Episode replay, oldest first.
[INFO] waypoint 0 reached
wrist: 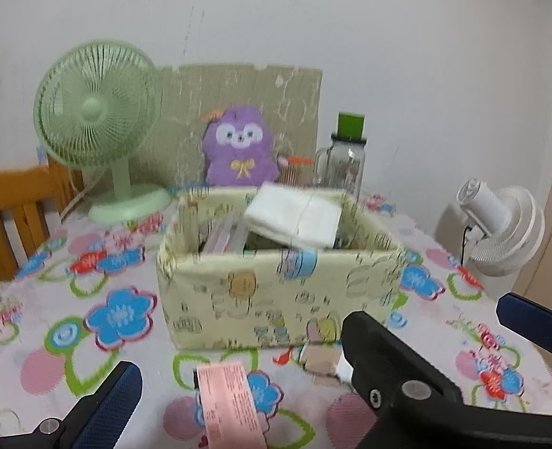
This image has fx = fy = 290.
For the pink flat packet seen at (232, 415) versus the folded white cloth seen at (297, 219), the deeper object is the folded white cloth.
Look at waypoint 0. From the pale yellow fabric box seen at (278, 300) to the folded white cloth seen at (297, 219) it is 9.4 cm.
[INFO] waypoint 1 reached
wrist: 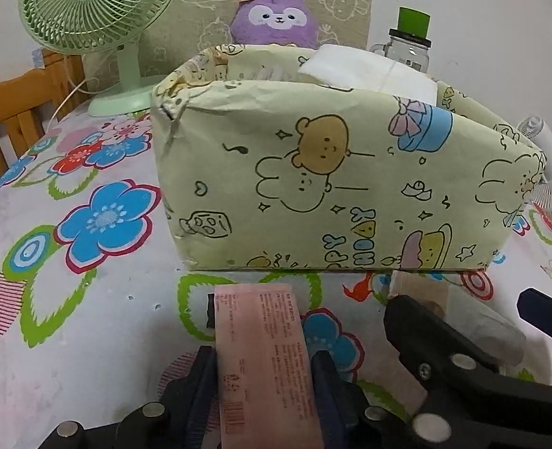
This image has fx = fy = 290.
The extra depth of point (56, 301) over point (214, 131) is 3.7 cm.
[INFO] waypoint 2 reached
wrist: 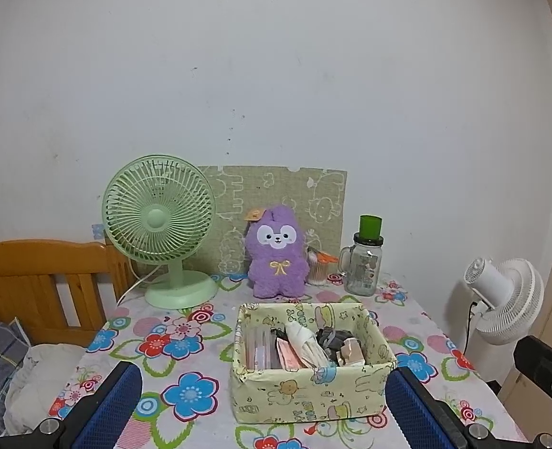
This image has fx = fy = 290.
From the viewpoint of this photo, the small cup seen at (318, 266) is 70.5 cm away.
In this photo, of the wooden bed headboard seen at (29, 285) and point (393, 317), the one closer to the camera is point (393, 317).
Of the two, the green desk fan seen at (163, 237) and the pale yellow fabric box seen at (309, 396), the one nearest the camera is the pale yellow fabric box.
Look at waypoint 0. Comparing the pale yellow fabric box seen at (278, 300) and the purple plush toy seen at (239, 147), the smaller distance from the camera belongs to the pale yellow fabric box.
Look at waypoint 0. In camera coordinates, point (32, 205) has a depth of 55.3 cm.
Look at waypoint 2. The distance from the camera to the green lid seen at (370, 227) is 64.4 cm.
